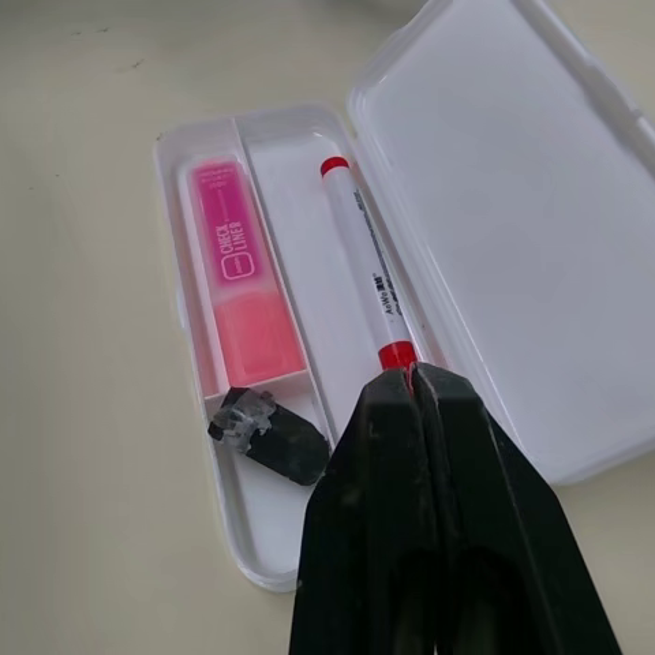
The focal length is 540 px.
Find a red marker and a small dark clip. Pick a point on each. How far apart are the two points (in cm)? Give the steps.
Red marker: pixel (366, 284), depth ≈ 20.6 cm
Small dark clip: pixel (268, 434), depth ≈ 16.9 cm
Difference in the image plane ≈ 5.9 cm
Depth difference = 20.6 − 16.9 = 3.7 cm
Distance = √(difference in the image plane² + depth difference²) = √(5.9² + 3.7²) = 7.0 cm
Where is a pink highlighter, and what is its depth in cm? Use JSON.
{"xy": [240, 289], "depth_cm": 19.8}
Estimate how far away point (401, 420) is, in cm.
7.3
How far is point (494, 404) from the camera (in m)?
0.173
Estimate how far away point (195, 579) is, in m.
0.162
